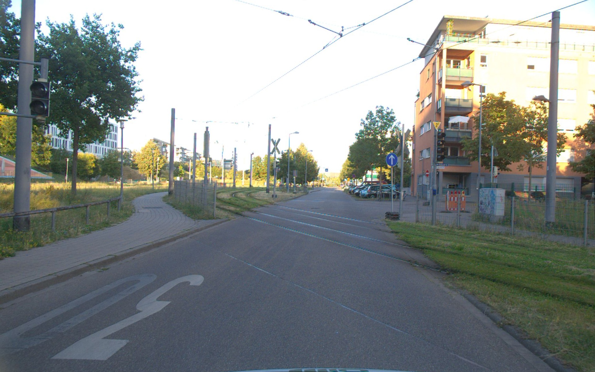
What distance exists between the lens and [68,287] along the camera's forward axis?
722 cm

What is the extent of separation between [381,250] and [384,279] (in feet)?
12.2

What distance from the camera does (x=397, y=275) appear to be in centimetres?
850

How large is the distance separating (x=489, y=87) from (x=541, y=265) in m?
42.9

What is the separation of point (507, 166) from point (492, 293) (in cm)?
4569

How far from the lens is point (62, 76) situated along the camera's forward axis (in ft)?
91.6

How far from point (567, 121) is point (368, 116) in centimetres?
1983

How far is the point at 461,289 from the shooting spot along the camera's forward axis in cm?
729

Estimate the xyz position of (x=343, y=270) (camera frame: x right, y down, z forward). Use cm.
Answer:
(73, 148, 884)

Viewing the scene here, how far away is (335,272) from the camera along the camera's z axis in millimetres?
8712

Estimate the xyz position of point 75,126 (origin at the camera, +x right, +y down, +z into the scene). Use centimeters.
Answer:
(-1276, -303, 2812)

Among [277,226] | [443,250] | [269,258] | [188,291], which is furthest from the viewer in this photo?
[277,226]

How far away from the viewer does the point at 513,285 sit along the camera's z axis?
7.48 meters

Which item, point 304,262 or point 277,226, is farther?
point 277,226

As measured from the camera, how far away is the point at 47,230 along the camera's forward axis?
1167cm

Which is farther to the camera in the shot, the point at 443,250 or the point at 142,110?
the point at 142,110

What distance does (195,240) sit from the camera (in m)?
12.9

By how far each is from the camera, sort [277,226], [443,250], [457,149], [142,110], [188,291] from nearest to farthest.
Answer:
[188,291] → [443,250] → [277,226] → [142,110] → [457,149]

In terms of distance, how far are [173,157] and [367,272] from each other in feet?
102

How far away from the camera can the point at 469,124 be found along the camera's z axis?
48.4 meters

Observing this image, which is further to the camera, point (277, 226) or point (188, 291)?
point (277, 226)

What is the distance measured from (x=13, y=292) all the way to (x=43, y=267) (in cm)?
159

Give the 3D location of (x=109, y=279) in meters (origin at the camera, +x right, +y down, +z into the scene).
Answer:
(-2.99, 1.43, 7.76)
